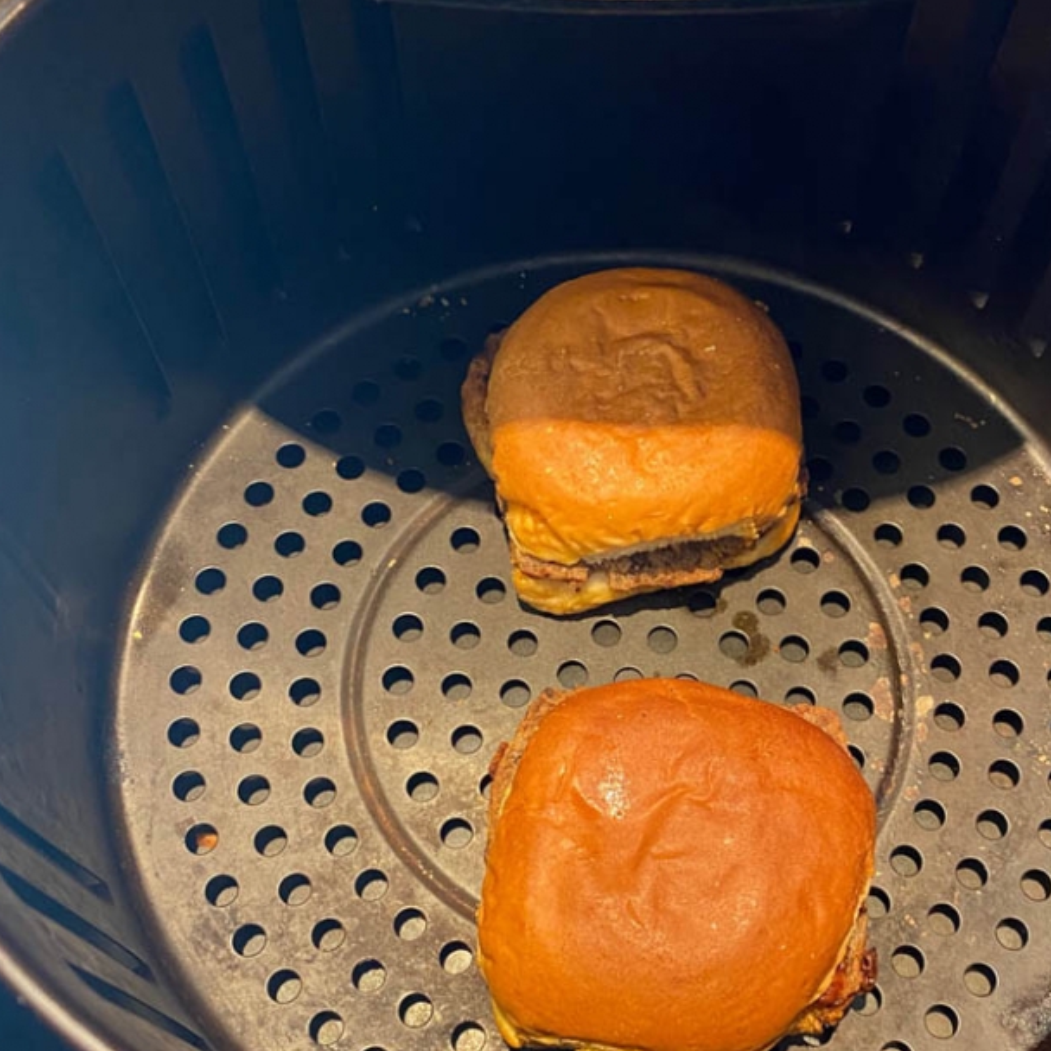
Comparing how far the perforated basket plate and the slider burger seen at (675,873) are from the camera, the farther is the perforated basket plate.
